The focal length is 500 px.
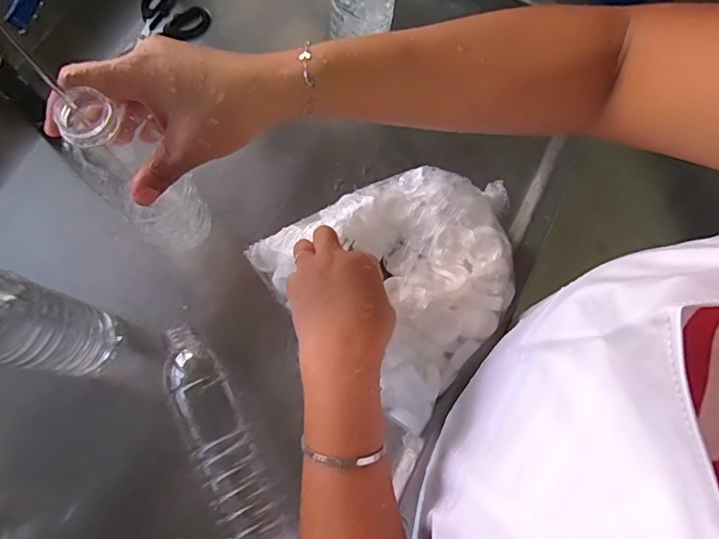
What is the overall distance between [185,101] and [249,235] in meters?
0.24

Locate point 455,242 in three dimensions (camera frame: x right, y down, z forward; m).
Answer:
(0.090, -0.026, 0.462)

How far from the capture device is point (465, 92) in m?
0.31

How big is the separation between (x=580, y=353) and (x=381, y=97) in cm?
18.8

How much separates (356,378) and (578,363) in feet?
0.43

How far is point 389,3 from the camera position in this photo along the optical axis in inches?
18.90

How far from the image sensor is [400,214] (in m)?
0.48

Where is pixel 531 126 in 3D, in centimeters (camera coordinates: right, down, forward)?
(11.4, -9.5, 32.9)

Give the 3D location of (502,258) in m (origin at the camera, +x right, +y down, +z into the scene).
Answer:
(0.130, -0.010, 0.450)

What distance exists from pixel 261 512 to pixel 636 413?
317mm

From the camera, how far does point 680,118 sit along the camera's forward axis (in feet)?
0.90

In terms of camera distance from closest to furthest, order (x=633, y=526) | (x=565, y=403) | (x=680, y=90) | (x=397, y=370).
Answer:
1. (x=633, y=526)
2. (x=565, y=403)
3. (x=680, y=90)
4. (x=397, y=370)

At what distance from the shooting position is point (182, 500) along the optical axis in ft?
1.48

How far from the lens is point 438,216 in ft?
1.56

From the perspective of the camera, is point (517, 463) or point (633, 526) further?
point (517, 463)

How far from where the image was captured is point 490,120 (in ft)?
1.08

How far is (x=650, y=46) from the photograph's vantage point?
0.900 feet

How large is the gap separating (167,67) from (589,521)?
12.10 inches

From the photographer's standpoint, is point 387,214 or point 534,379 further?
point 387,214

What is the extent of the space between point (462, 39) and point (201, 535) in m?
0.45

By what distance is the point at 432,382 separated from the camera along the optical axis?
17.27 inches

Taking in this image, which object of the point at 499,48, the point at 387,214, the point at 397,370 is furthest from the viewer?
the point at 387,214
